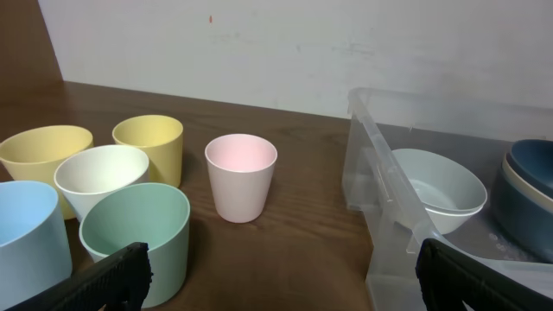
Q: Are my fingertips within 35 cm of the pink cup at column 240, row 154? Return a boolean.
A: true
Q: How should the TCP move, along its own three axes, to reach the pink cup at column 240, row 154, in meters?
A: Measured from the fingertips in the gripper's frame, the pink cup at column 240, row 154 lies 0.046 m left, 0.076 m down and 0.237 m forward.
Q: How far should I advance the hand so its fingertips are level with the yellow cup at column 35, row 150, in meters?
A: Roughly 0.203 m ahead of the tips.
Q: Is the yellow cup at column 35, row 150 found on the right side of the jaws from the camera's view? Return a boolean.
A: false
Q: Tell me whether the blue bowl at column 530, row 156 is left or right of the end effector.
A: That's right.
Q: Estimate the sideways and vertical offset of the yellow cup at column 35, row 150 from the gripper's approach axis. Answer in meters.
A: It's 0.265 m left and 0.056 m down in the gripper's frame.
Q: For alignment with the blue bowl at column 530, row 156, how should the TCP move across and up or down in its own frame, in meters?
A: The in-plane displacement from the gripper axis to the blue bowl at column 530, row 156 amounts to 0.298 m right and 0.073 m down.
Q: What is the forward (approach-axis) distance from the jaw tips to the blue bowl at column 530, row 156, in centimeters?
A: 22.4 cm from the fingertips.
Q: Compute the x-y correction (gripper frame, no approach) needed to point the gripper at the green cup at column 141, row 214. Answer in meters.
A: The alignment correction needed for the green cup at column 141, row 214 in the tool frame is 0.124 m left and 0.087 m down.
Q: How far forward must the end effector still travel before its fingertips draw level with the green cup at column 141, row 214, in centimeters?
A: 13.3 cm forward.
